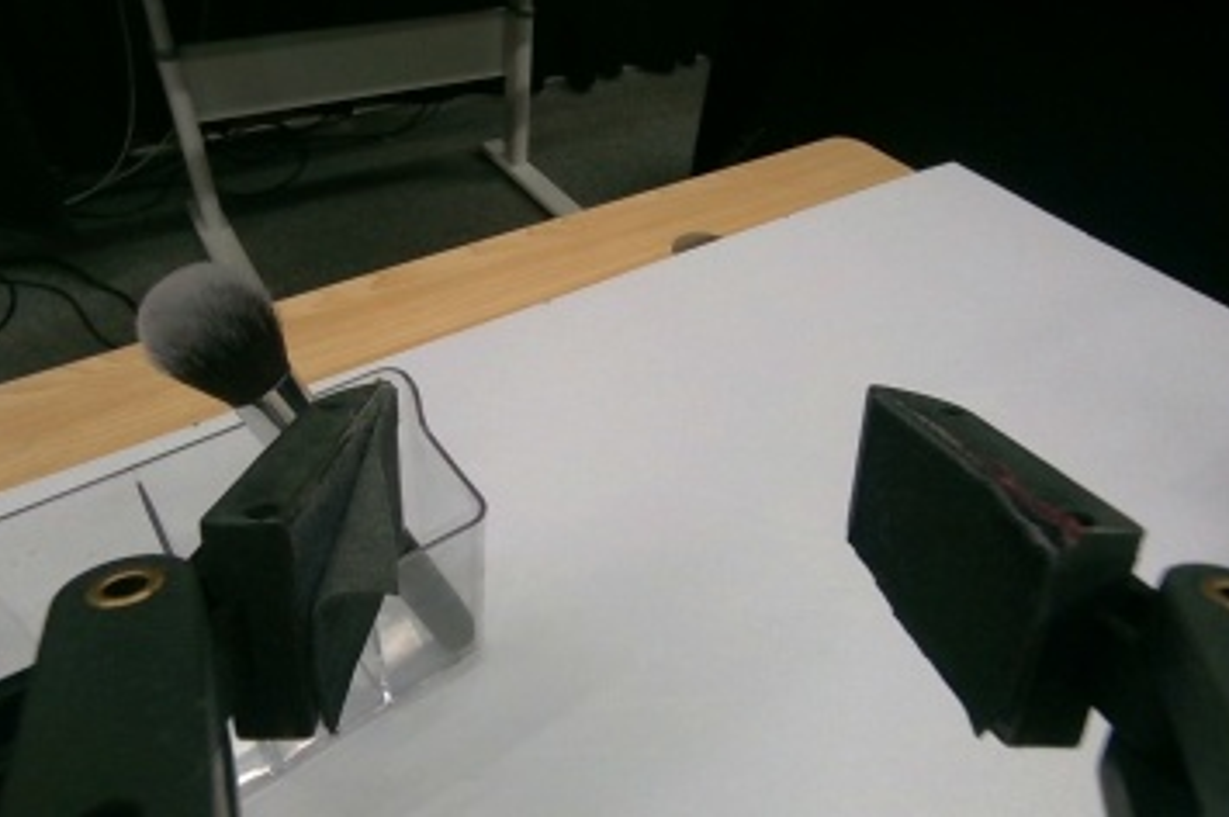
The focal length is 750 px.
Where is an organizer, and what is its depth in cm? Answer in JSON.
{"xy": [133, 514], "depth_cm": 22.1}
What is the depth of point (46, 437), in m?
0.38
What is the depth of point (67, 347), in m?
1.36
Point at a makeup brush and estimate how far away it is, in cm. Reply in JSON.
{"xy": [209, 330], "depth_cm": 19.3}
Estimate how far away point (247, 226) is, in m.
1.65
